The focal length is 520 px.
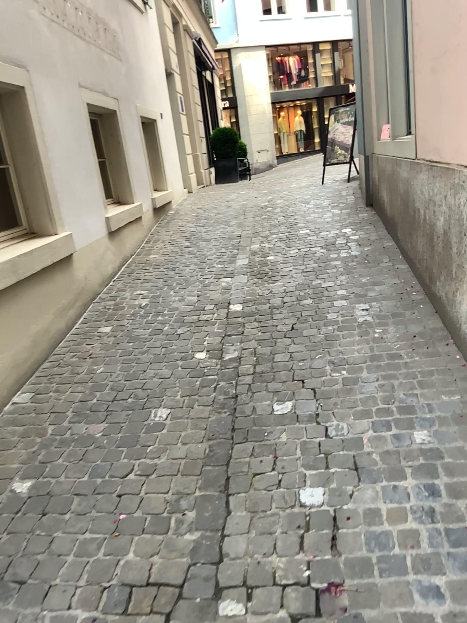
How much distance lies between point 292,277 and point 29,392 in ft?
7.48

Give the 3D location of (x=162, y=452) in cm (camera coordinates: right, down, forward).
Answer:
(-32, 69, 240)

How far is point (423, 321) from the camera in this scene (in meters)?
3.19

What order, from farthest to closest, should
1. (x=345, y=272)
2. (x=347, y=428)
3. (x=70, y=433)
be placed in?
(x=345, y=272)
(x=70, y=433)
(x=347, y=428)

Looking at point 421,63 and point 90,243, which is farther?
point 90,243

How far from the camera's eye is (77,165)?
4477 millimetres

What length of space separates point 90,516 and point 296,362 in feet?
4.68

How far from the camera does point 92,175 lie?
4832 mm

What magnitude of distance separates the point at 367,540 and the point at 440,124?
236 centimetres

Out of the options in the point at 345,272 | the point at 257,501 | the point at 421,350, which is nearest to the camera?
the point at 257,501

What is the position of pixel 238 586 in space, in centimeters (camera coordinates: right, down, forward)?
(2, 91, 167)

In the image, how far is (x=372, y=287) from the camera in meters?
3.86

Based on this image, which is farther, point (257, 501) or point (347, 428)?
point (347, 428)

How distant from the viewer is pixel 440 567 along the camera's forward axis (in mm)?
1608

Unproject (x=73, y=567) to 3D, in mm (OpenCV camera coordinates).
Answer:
(-566, 930, 1831)

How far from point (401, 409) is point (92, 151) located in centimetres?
385

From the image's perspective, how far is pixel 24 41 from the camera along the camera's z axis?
12.0 feet

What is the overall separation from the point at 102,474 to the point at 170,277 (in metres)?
2.72

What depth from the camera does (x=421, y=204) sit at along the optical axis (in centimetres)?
336

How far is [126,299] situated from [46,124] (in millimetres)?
1488

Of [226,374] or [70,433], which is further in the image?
[226,374]

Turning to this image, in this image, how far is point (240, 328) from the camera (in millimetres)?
3572

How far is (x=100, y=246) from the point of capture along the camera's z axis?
4.81m
